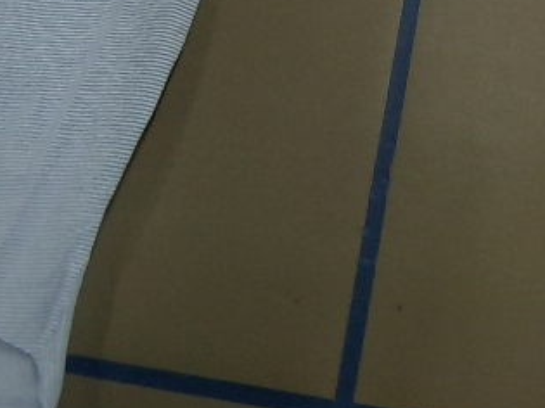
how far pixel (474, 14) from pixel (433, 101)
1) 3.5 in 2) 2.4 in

2

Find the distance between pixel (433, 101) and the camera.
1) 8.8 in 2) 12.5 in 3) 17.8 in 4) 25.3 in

3

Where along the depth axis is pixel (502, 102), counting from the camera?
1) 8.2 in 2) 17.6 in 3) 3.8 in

2

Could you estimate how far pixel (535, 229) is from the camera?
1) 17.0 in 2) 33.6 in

1

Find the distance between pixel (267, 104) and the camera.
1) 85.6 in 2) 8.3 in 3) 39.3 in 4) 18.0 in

4

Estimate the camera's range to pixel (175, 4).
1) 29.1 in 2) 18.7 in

2

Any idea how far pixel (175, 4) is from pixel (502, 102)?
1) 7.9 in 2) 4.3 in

1

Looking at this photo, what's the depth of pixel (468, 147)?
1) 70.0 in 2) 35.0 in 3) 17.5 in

3

